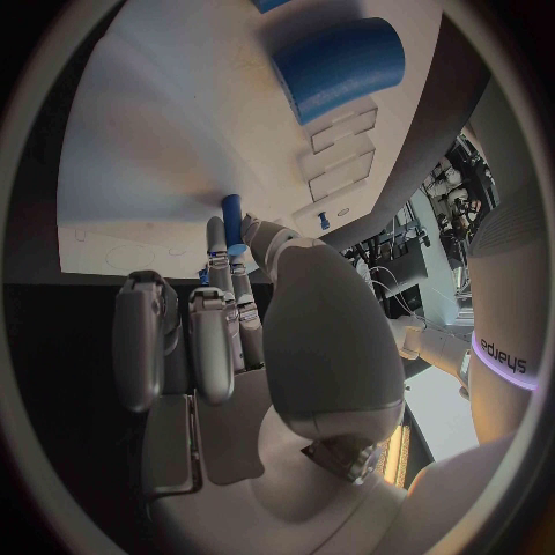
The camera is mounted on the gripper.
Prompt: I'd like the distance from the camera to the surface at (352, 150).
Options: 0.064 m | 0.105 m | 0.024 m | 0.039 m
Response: 0.105 m

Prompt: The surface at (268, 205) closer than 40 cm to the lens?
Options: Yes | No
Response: Yes

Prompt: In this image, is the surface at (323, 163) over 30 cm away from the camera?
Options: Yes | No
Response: No

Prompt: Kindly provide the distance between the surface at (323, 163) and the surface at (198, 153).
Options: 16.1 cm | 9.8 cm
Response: 9.8 cm

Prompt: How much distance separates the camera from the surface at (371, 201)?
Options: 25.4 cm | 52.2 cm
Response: 25.4 cm

